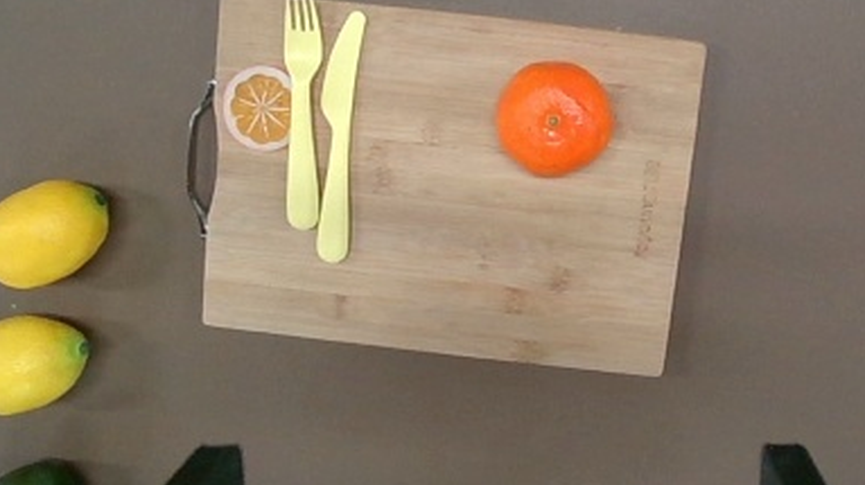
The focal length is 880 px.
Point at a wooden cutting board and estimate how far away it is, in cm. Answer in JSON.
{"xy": [479, 258], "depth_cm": 61.2}
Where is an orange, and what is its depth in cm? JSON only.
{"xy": [556, 111], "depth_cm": 54.1}
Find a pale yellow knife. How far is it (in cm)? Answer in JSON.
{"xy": [339, 77], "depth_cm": 59.2}
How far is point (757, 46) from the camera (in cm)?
60.7
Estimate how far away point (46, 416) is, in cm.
64.2
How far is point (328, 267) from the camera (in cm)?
61.3
